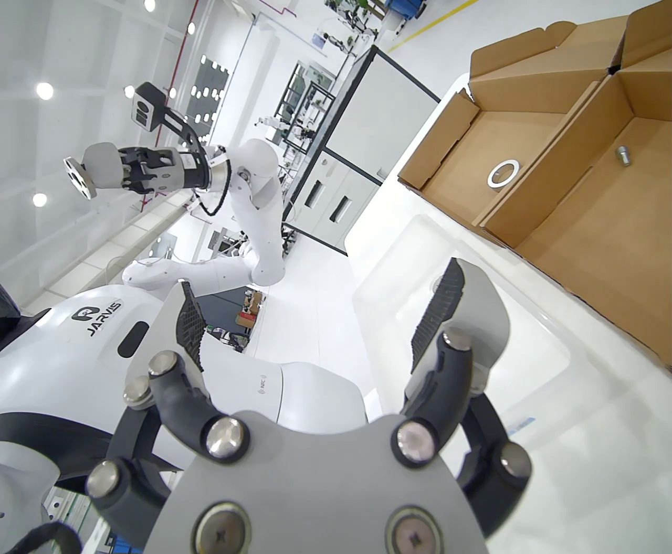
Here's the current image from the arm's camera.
pixel x=526, y=159 z-depth: 36.1 centimetres.
camera distance difference pixel x=54, y=115 vs pixel x=463, y=239: 300.5 centimetres.
depth of pixel x=100, y=11: 325.3 centimetres.
sensor-to-pixel x=564, y=362 distance: 23.0 centimetres.
spatial distance pixel x=564, y=362 to pixel x=459, y=347: 26.6 centimetres.
lens-to-pixel x=479, y=84 distance: 45.7 centimetres.
pixel x=479, y=84 distance from pixel x=100, y=11: 564.8 centimetres.
pixel x=459, y=347 camera distance: 7.2 centimetres.
